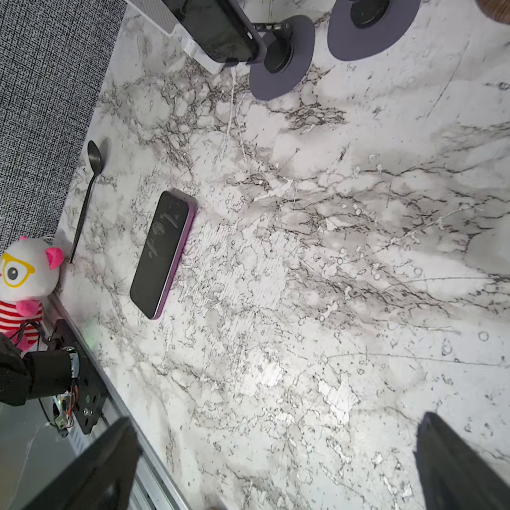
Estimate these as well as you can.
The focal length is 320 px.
If this photo were printed on thin paper and viewed from the printed side, on which side would the purple phone be: left or right?
left
Is a rightward sweep from the image centre the one that risks meeting the purple phone?
no
